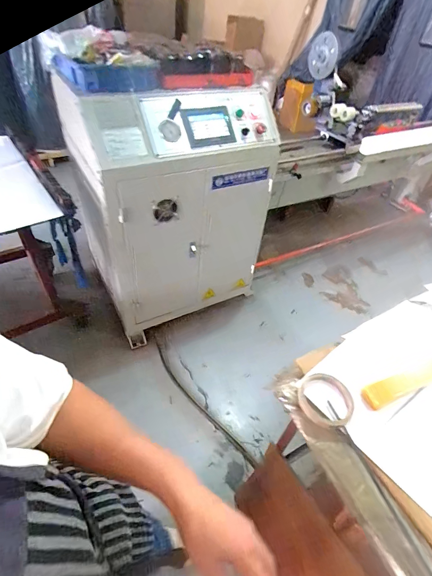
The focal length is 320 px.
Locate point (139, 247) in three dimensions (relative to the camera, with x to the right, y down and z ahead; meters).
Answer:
(-0.329, -0.172, 1.386)

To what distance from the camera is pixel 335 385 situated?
56.5 centimetres

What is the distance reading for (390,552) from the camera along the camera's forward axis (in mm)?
414

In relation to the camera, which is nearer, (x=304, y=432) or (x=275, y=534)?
(x=304, y=432)

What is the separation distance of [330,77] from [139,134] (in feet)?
4.791

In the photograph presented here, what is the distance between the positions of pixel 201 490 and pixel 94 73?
1174 millimetres

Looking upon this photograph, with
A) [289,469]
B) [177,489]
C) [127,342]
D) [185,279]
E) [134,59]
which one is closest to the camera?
[177,489]

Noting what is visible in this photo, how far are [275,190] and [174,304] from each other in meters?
0.895

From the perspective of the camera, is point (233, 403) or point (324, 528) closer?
point (324, 528)

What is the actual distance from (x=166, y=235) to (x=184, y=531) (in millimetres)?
1135

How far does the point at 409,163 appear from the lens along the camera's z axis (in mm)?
2236

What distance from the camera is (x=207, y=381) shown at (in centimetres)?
160.5

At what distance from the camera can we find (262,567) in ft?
1.075

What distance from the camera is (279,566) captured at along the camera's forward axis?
101.2cm

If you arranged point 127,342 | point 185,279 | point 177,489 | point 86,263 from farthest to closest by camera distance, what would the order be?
1. point 86,263
2. point 127,342
3. point 185,279
4. point 177,489

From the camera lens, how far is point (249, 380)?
1.629 m

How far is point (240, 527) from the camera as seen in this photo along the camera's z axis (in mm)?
346

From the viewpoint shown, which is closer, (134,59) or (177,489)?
(177,489)

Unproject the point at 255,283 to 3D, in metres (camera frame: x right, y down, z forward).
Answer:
(0.280, -0.032, 2.318)

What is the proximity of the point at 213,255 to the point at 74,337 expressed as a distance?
81.7 centimetres

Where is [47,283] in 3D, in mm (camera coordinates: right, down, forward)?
(-872, -23, 1670)

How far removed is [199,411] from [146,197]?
967 millimetres

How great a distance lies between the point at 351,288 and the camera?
221.0cm
